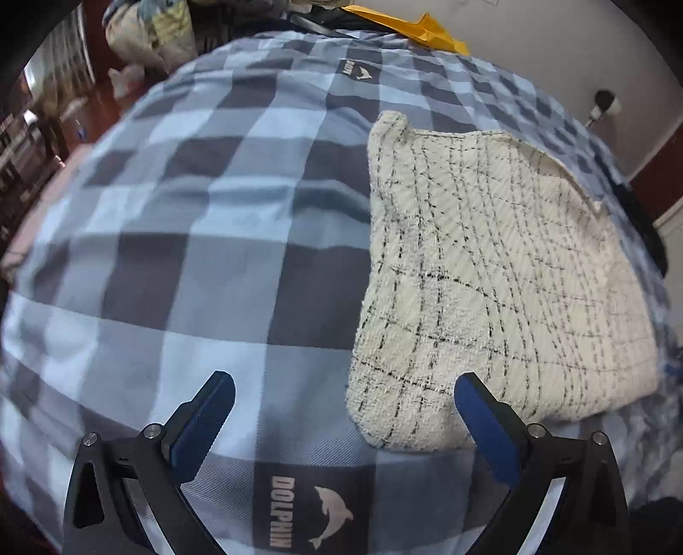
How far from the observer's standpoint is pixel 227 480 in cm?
11.3

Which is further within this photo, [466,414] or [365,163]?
[365,163]

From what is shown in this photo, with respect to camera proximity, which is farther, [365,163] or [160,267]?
[365,163]

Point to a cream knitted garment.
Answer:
(490, 273)

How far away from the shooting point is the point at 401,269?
17.1 centimetres

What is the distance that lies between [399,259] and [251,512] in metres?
0.189

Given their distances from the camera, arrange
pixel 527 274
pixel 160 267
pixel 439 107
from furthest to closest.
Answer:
pixel 439 107 > pixel 527 274 > pixel 160 267

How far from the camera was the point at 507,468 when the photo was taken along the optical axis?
0.056m

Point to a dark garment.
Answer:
(640, 222)

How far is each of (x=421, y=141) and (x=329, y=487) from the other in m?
0.302

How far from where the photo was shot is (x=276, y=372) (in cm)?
14.5

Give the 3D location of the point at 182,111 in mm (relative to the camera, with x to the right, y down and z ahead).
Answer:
(-213, -239, 230)

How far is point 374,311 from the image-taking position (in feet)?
0.523

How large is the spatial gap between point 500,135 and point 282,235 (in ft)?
0.954

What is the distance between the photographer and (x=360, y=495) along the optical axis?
0.122 meters

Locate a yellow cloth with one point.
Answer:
(409,25)

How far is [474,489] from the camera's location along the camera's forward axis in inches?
5.10

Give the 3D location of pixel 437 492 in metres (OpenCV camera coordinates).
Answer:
(0.059, 0.128, 0.127)

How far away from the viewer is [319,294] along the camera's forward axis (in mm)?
166

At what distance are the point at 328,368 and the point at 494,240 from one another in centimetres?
16.9
